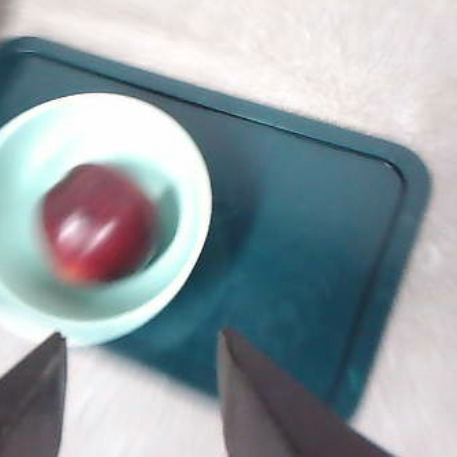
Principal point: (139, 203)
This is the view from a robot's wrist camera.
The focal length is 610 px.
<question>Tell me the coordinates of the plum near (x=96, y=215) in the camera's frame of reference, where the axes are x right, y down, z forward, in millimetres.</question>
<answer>(-20, 6, 286)</answer>
